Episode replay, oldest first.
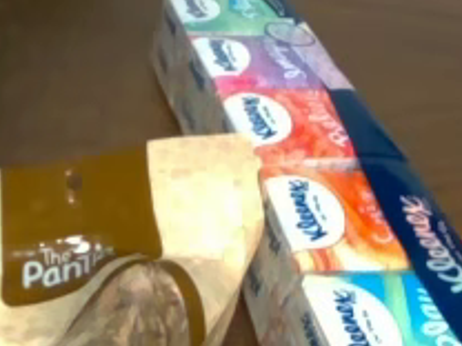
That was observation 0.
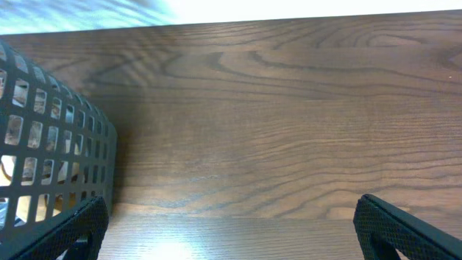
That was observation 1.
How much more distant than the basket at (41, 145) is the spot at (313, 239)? Roughly 12cm.
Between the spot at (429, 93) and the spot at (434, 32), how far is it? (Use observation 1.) Estimated: 11cm.
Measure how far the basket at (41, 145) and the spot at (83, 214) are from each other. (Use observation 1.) roughly 22cm
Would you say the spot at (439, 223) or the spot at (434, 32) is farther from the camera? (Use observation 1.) The spot at (434, 32) is further.
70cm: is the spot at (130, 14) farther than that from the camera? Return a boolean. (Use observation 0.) false
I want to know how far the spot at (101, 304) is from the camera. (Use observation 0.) 26cm or so.
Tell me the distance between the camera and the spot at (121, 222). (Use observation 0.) 30cm from the camera.
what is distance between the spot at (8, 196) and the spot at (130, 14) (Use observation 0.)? 22cm or so.
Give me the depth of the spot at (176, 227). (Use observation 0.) It's 29cm away.
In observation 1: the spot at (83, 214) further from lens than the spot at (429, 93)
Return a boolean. false
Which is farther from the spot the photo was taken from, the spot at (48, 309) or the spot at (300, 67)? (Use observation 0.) That's the spot at (300, 67).
